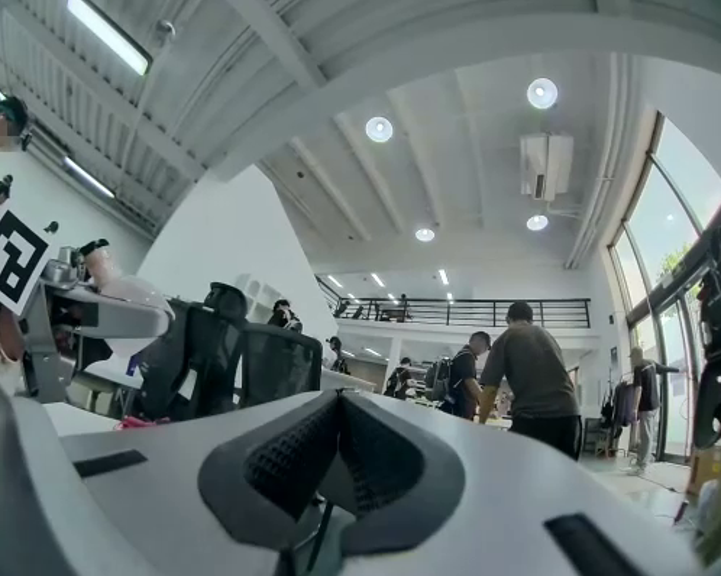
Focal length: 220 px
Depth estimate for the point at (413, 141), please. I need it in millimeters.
Looks like 4341 mm.

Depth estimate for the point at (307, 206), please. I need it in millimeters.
Looks like 6522 mm.

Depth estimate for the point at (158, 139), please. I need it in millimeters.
Looks like 1531 mm.

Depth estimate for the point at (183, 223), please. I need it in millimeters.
Looks like 1695 mm.

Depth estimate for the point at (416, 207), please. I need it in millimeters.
Looks like 6222 mm.

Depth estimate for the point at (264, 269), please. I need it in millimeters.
Looks like 3138 mm.

